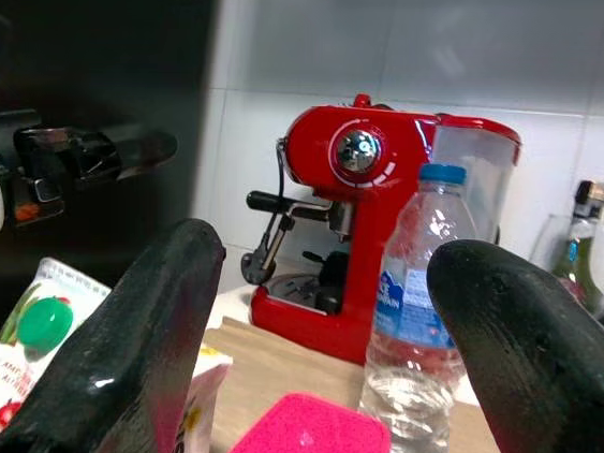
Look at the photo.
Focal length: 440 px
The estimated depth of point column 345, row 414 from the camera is 0.239 meters.
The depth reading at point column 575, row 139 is 0.585 meters.
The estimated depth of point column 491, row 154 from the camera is 0.445 meters.
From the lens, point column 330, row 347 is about 0.481 meters away.
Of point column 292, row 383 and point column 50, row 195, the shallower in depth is point column 50, row 195.
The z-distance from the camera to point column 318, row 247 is 0.732 meters.
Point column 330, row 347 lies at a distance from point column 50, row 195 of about 0.336 meters.
